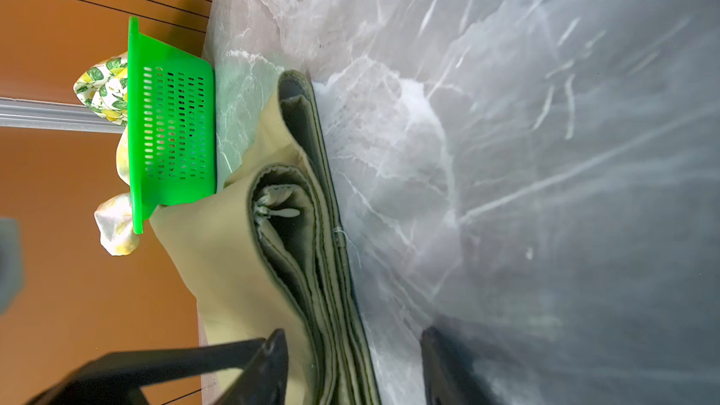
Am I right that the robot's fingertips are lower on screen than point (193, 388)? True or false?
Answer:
False
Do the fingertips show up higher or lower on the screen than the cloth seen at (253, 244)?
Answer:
Lower
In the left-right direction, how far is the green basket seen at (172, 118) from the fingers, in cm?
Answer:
23 left
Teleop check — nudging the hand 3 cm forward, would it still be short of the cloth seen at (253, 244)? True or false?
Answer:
True
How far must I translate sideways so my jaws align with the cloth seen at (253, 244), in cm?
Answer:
5 left
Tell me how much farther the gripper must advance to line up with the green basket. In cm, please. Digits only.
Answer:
31
